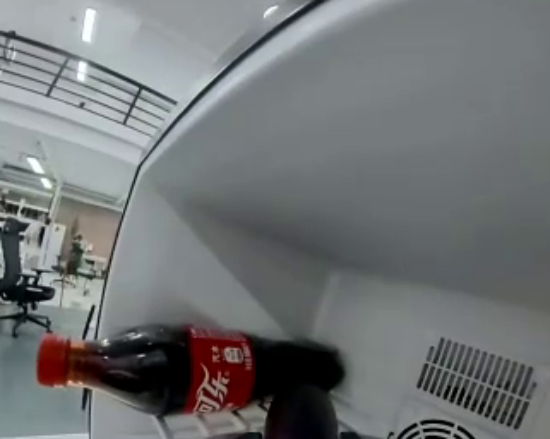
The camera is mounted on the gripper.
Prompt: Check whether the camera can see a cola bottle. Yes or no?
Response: Yes

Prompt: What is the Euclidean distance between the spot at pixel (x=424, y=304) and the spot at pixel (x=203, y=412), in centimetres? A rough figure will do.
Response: 19 cm

